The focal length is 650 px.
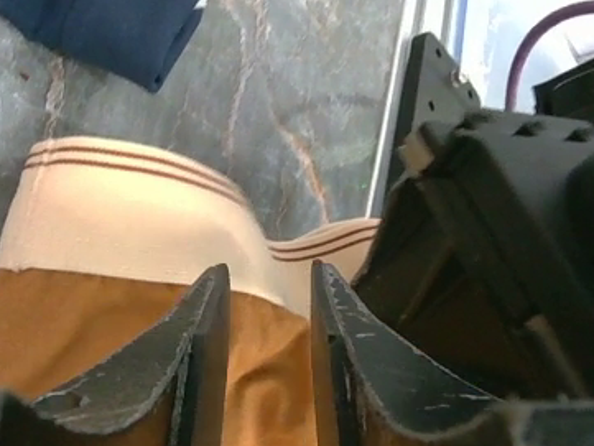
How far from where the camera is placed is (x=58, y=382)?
16.4cm

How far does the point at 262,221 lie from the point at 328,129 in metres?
0.07

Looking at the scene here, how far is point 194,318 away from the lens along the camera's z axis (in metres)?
0.11

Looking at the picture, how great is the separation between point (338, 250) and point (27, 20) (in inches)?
4.67

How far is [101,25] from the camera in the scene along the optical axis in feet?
0.58

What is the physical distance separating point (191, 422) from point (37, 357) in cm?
8.6

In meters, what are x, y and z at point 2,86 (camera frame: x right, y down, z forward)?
(-0.082, -0.038, 0.175)

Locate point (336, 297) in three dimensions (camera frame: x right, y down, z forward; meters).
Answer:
(0.007, 0.014, 0.123)

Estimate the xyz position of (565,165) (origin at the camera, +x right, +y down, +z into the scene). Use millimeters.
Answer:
(59, -13, 142)

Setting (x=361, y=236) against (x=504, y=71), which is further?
(x=504, y=71)

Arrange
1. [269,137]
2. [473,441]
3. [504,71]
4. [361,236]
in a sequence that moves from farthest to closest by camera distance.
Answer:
1. [504,71]
2. [269,137]
3. [361,236]
4. [473,441]

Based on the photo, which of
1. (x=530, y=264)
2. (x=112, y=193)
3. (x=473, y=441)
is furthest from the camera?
(x=112, y=193)

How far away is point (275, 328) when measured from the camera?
0.20m

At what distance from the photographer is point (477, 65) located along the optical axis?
0.44m

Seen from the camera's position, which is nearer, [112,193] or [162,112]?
[112,193]

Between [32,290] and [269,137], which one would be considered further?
[269,137]

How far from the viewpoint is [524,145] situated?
14.1 cm

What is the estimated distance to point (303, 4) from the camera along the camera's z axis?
295mm

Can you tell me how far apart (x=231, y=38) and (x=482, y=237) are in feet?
0.49

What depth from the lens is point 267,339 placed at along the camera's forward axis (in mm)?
198

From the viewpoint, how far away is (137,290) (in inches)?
6.93

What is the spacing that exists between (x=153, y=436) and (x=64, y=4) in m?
0.15

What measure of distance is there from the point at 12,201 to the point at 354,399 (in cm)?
12.1
